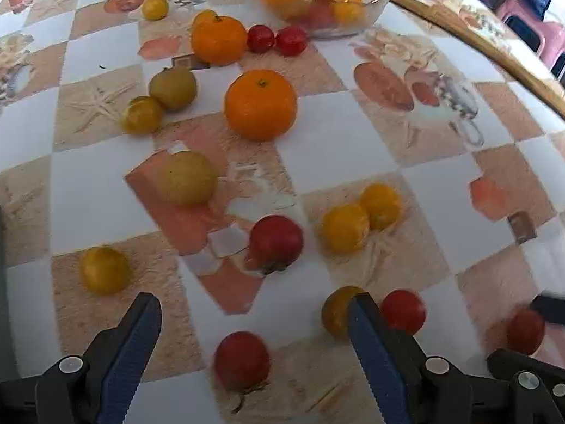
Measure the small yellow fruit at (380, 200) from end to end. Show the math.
Actual size ~ 2.1 cm
Endpoints: (372, 183), (391, 224)
Size in the image = sqrt((391 - 372)**2 + (224 - 183)**2) = 45 px
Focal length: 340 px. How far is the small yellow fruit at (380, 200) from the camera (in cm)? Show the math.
Distance from the camera = focal length * actual size / size in the image = 340 * 2.1 / 45 = 15.9 cm
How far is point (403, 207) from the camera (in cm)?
16.6
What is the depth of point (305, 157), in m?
0.178
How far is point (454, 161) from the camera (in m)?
0.184
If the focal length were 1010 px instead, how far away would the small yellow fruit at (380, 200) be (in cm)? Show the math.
Distance from the camera = focal length * actual size / size in the image = 1010 * 2.1 / 45 = 47.1 cm
